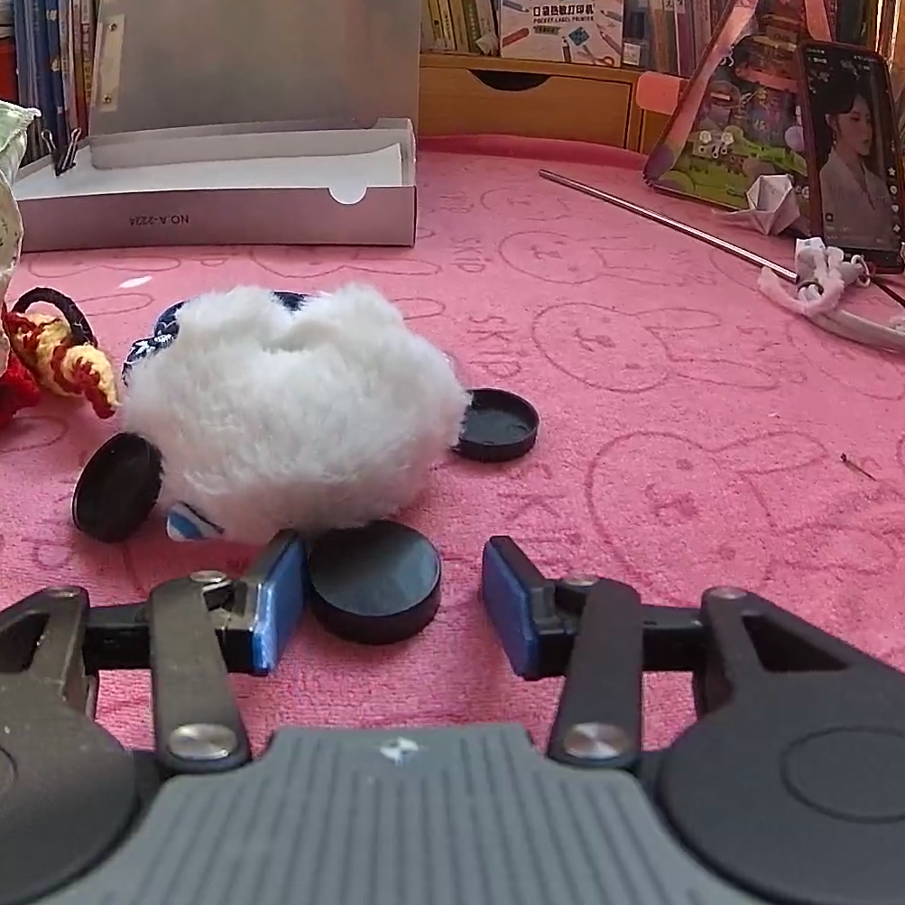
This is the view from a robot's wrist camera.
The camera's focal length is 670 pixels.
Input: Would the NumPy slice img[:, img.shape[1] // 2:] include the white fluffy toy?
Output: No
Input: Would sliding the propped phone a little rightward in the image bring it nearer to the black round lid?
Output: No
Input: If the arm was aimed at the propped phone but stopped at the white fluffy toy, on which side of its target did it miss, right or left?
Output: Left
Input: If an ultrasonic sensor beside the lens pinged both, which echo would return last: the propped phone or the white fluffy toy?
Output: The propped phone
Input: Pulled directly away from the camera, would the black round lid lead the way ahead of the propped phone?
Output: No
